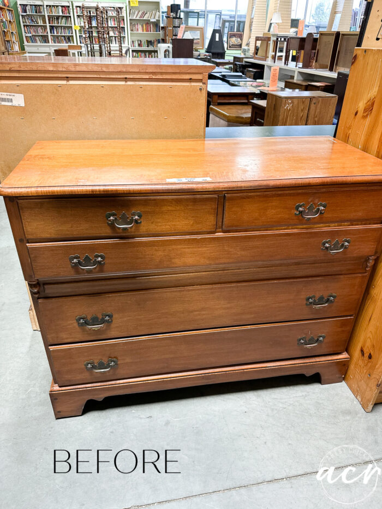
**Which is the longer object end to end, the small top drawer at (114, 216) or the price tag on dresser top at (189, 179)? Use a full sentence.**
Regardless of how they appear in the image, the bigger of the small top drawer at (114, 216) and the price tag on dresser top at (189, 179) is the small top drawer.

**What is the maximum extent of the dresser drawer at (196, 307)? Use a full sentence.**
A ruler laid along the dresser drawer at (196, 307) would read about 1.02 metres.

**How far off is the price tag on dresser top at (189, 179) from the small top drawer at (114, 216)? Use a full sentence.**
The direct distance between the small top drawer at (114, 216) and the price tag on dresser top at (189, 179) works out to 0.23 metres.

**what is distance of the price tag on dresser top at (189, 179) to the camera
Use a full sentence.**
The distance between the lens and the price tag on dresser top at (189, 179) is 1.25 metres.

**So which is further, the small top drawer at (114, 216) or the dresser drawer at (196, 307)? Use a full sentence.**
Of the small top drawer at (114, 216) and the dresser drawer at (196, 307), the one with the larger depth is the dresser drawer.

